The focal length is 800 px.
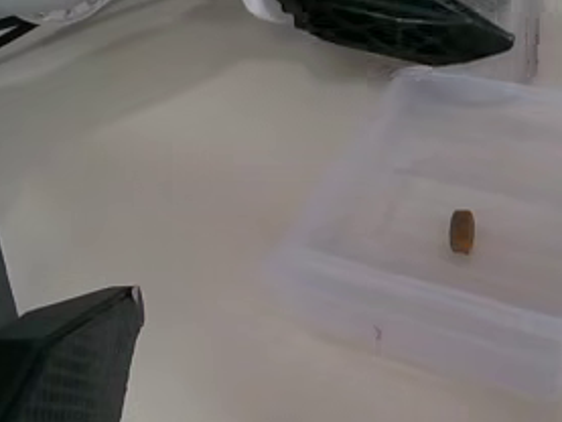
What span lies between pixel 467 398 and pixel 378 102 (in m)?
0.152

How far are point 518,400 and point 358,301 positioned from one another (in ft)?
0.193

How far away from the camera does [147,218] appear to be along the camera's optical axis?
1.058 ft

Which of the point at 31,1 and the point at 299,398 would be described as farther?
the point at 31,1

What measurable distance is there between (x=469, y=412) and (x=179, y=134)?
18.5 centimetres

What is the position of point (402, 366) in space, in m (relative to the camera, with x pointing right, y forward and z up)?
(0.039, 0.250, -0.049)

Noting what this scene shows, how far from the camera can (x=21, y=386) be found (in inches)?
2.80

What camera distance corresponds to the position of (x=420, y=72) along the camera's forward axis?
0.335 metres

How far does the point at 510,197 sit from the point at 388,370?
86mm

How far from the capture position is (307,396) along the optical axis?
249mm

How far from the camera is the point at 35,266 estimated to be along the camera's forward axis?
1.020ft

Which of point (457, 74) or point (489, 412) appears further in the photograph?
point (457, 74)

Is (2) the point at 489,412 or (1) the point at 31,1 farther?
(1) the point at 31,1

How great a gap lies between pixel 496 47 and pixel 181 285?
5.87 inches

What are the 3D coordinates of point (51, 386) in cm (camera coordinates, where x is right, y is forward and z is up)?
(-2.1, 7.6, -1.6)

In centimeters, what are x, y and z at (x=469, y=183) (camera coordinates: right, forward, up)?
(7.2, 30.1, 1.1)

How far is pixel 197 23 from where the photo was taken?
418 mm

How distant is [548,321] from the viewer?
0.740 feet

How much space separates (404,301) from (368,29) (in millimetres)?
122

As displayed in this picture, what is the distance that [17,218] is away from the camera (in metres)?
0.333

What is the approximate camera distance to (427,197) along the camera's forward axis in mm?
300
